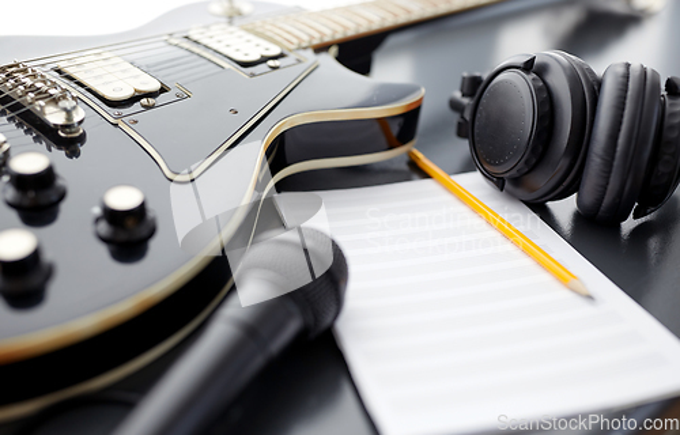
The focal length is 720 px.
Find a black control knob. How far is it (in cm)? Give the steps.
Location: (125, 216)
Edge pixels: (116, 186), (132, 242)
Size in pixels = sqrt((132 - 116)^2 + (242 - 186)^2) = 58 px
Physical size ≈ 2.7 cm
Distance from the camera = focal length * physical size / size in pixels = 720 * 2.7 / 58 = 33.5 cm
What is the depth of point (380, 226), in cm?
43.6
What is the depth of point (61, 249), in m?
0.333
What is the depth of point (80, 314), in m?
0.312
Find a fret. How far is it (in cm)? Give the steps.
Location: (313, 25)
Edge pixels: (293, 16), (332, 34)
Size in pixels = sqrt((332 - 293)^2 + (34 - 16)^2) = 43 px
Physical size ≈ 3.4 cm
Distance from the camera = focal length * physical size / size in pixels = 720 * 3.4 / 43 = 56.9 cm
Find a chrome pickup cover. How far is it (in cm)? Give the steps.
Location: (109, 75)
Edge pixels: (60, 61), (159, 89)
Size in pixels = sqrt((159 - 60)^2 + (89 - 61)^2) = 103 px
Physical size ≈ 6.5 cm
Distance from the camera = focal length * physical size / size in pixels = 720 * 6.5 / 103 = 45.4 cm
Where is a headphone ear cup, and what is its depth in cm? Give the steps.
Location: (620, 142)
Edge pixels: (601, 222), (638, 64)
Size in pixels = sqrt((638 - 601)^2 + (222 - 64)^2) = 162 px
Physical size ≈ 8.5 cm
Distance from the camera = focal length * physical size / size in pixels = 720 * 8.5 / 162 = 37.8 cm
